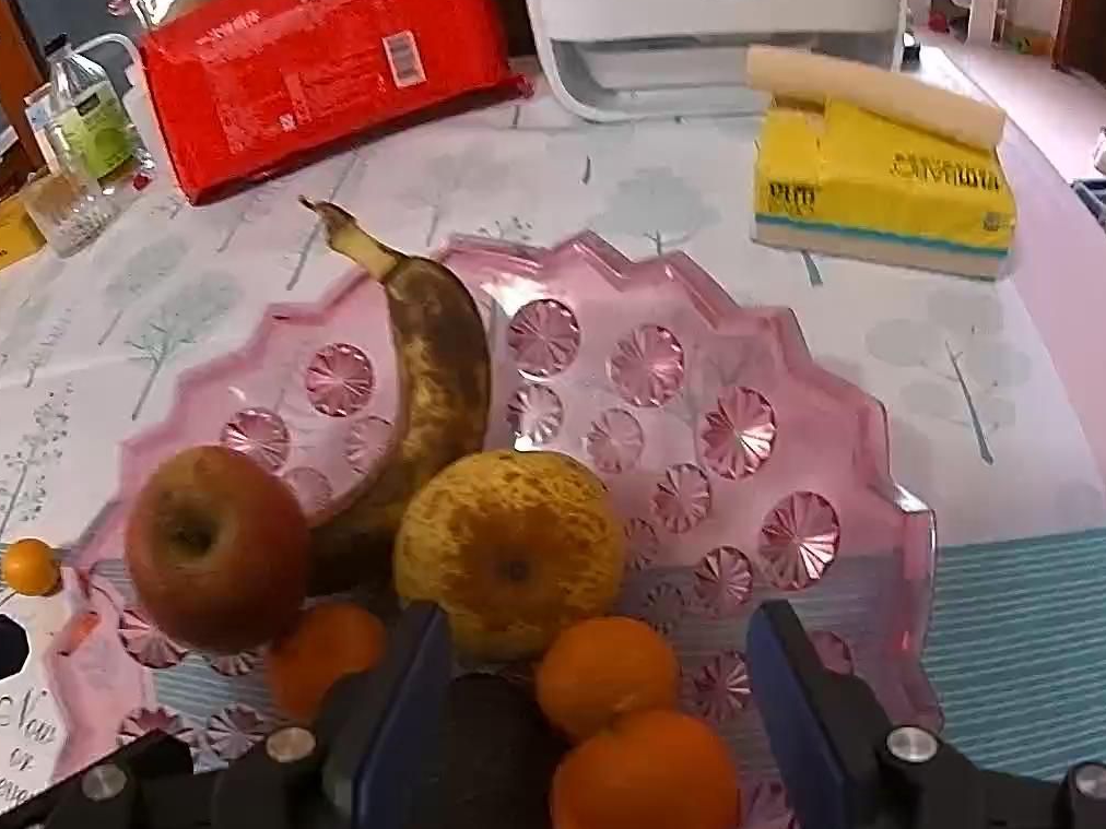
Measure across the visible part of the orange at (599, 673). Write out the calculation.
Real size ≈ 3.8 cm
Edge pixels: (536, 698), (669, 647)
Size in pixels = √((669 − 536)² + (698 − 647)²) = 142 px
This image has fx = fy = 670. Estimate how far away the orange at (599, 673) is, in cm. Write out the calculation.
Depth = focal length × real size ÷ size in pixels = 670 × 3.8 ÷ 142 = 17.9 cm
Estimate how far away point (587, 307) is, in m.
0.241
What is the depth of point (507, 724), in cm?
15.6
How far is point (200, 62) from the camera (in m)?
0.385
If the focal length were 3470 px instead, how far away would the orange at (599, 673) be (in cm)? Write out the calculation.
Depth = focal length × real size ÷ size in pixels = 3470 × 3.8 ÷ 142 = 92.9 cm
